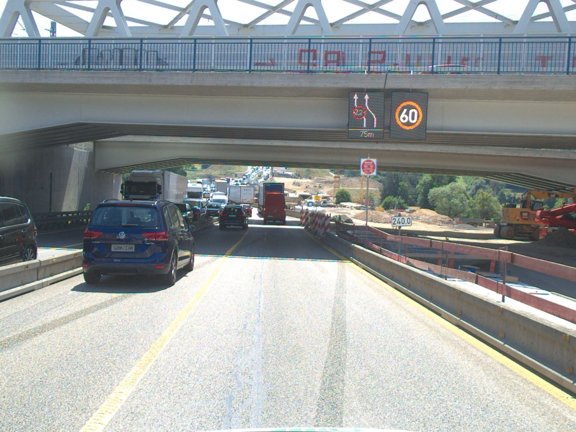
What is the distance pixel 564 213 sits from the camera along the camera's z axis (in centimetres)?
4358

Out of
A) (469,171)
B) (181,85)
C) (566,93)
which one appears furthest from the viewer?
(469,171)

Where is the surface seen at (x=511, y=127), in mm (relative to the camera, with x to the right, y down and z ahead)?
(8312, -3132, 21640)

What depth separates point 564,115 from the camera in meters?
21.8

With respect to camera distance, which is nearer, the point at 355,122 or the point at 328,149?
the point at 355,122

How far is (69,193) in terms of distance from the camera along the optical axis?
166 feet

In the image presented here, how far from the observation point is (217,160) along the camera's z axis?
196ft

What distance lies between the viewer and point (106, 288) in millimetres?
11036

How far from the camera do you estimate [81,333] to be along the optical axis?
7.15m

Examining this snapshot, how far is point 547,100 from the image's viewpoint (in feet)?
71.1

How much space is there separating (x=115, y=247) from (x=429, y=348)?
5934mm

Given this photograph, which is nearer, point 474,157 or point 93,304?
point 93,304

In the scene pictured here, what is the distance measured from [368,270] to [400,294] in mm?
4205

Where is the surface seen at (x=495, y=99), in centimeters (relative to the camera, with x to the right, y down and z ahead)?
(785, -419, 2195)

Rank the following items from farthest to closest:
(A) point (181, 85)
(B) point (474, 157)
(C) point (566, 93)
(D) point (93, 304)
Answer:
(B) point (474, 157) → (A) point (181, 85) → (C) point (566, 93) → (D) point (93, 304)

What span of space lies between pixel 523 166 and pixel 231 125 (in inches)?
1355

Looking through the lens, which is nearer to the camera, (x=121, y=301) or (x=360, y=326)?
(x=360, y=326)

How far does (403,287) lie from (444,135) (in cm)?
1408

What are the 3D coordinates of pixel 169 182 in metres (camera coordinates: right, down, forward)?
(-9.85, -2.62, 48.16)

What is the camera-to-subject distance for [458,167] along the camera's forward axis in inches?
2024

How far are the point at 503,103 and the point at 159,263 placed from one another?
16.6 metres

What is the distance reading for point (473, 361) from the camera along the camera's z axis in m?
6.21

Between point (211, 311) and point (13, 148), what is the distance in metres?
29.7
